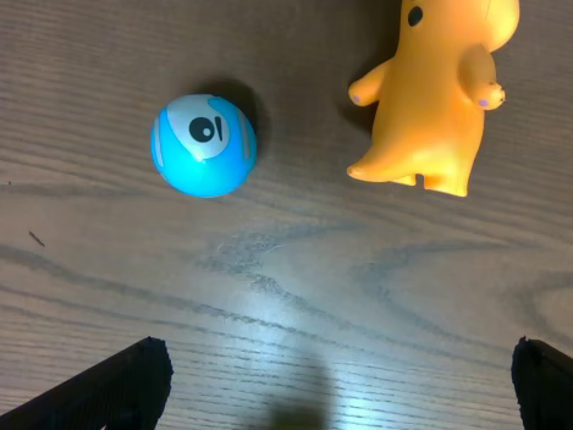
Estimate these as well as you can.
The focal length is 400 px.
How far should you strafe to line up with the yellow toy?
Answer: Right by 5.1 cm
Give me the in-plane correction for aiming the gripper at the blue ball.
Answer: Left by 6.9 cm; up by 2.1 cm
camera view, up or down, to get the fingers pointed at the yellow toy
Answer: Up
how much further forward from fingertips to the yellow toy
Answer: 14.5 cm
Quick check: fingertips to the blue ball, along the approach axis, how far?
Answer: 13.2 cm
